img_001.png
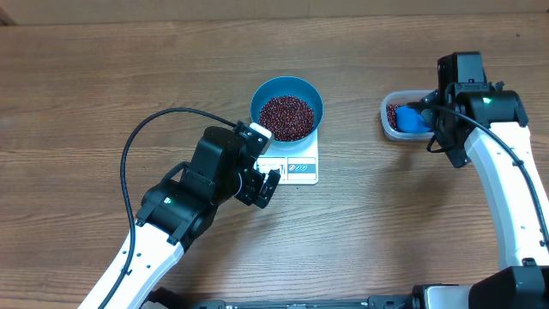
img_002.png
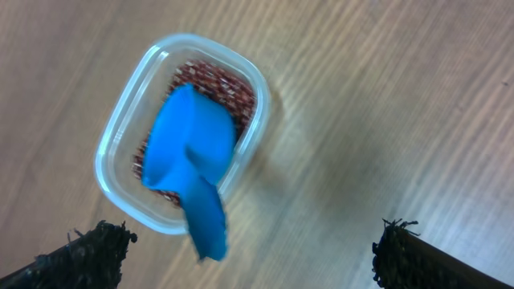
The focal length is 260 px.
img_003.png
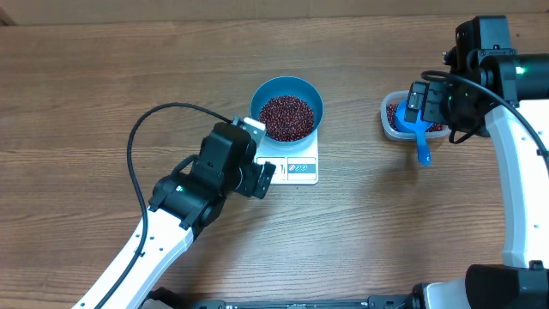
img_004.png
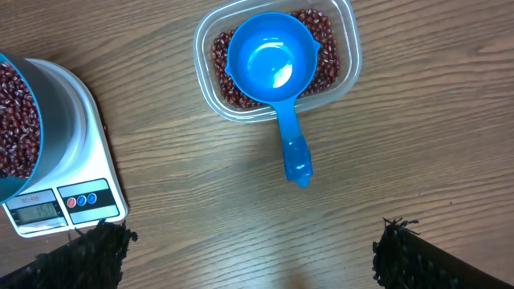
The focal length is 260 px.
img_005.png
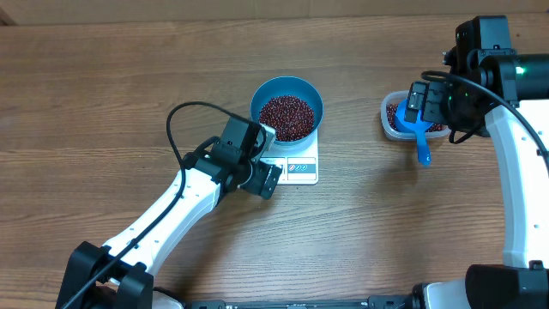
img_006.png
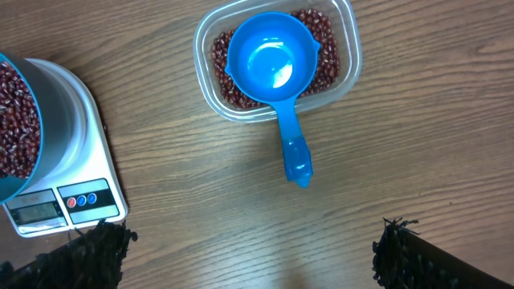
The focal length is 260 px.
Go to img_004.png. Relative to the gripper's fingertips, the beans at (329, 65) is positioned 8.0 cm right, 3.1 cm up and 22.0 cm forward.
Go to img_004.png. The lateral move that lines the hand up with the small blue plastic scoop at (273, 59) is 2.0 cm right.
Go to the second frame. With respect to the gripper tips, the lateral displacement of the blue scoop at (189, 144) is 4.8 cm left.
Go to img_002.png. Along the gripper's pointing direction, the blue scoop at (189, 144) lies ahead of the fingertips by 9.8 cm.
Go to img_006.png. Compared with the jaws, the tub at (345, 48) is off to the right.
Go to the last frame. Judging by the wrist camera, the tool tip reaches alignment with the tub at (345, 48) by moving up.
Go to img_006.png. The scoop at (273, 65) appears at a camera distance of 29.6 cm.
